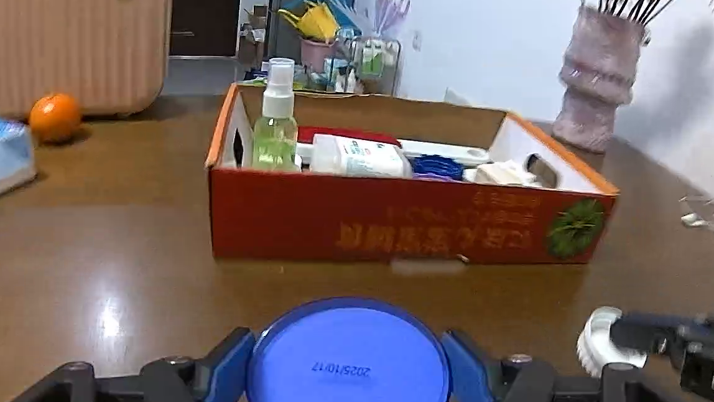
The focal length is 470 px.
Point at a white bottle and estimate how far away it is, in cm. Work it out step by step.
Position in the image: (359, 157)
Edge pixels: (311, 152), (408, 164)
Apparent size = √((408 − 311)² + (164 − 152)²) = 98 px
Physical size ≈ 8.6 cm
Distance from the camera = focal length × physical size / apparent size = 470 × 8.6 / 98 = 41.2 cm
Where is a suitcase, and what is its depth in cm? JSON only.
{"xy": [61, 20], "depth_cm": 44.3}
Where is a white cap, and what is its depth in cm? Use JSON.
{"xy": [602, 344], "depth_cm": 21.0}
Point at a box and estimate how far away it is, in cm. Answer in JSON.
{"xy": [409, 232], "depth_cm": 32.9}
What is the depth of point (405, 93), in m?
2.086
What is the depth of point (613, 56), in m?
0.623
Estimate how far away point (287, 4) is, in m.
2.784
